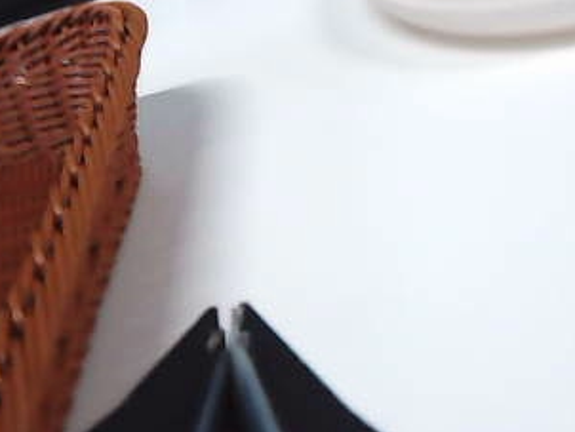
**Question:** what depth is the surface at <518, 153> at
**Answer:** Close to 311 mm.

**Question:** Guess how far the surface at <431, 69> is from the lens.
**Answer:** It's 372 mm away.

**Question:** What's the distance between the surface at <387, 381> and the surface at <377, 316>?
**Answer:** Close to 26 mm.

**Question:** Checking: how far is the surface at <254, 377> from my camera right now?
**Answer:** Close to 106 mm.

